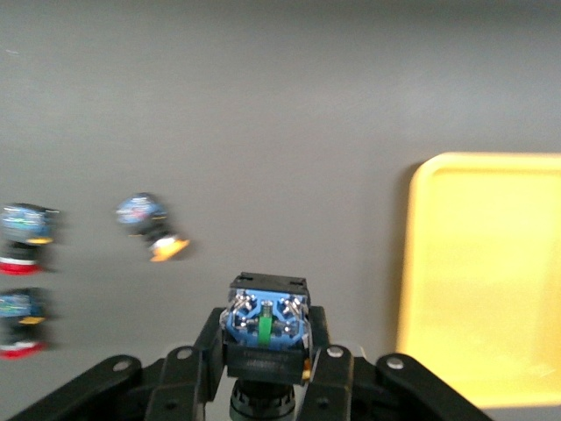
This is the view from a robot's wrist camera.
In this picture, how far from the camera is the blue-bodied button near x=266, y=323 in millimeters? 137 mm
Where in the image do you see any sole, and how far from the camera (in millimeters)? not in this picture
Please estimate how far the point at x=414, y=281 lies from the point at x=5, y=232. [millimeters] 477 mm
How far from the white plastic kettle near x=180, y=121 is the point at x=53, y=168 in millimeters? not visible
